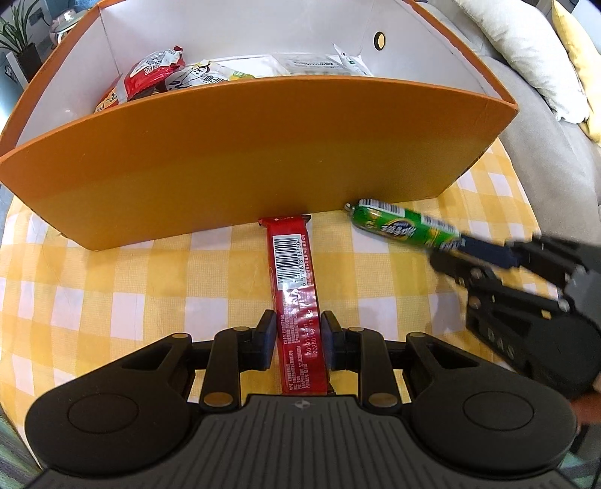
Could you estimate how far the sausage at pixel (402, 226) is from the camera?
around 17.9 centimeters
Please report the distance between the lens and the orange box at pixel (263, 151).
around 11.9 centimeters
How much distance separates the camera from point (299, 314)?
around 14.6 centimeters
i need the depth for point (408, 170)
around 16.3 centimeters
